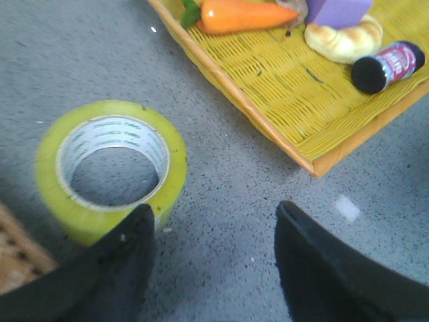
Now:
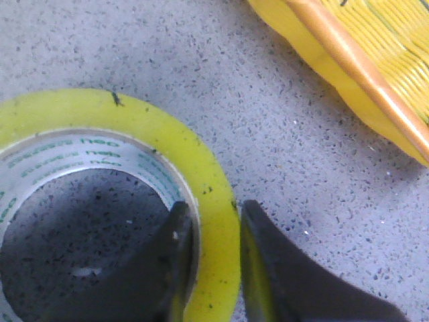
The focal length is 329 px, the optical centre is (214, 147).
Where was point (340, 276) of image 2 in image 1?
[247, 215]
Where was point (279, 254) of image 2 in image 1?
on the gripper
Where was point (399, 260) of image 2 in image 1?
hidden
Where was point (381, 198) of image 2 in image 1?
[275, 177]
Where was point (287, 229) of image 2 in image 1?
[217, 188]
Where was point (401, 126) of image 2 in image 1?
[264, 127]
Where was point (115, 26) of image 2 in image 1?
[129, 83]
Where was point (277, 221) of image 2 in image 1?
[212, 184]
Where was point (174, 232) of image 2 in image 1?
on the gripper
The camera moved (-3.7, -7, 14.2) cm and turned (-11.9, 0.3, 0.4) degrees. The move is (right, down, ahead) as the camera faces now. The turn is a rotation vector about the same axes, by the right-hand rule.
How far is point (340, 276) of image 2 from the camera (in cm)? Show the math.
Same point in image 1: (247, 215)
Lens distortion: small
With the camera's turn undone = (247, 215) rotated by (11.9, -0.3, -0.4) degrees = (245, 145)
Shift in y = 145 - 276 = -131 px
Pixels from centre = 145 - 147 = -2 px
Depth = (focal length × move down - pixels from centre × move ahead) / shift = (329 × (-7) - (-2) × 14.2) / (-131) = (-2303 - (-28.4)) / (-131) = -2274.6 / (-131) = 17.4 cm
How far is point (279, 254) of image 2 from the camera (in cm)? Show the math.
Same point in image 1: it moves with the camera, so can't triangulate
Depth ≈ 7.6 cm
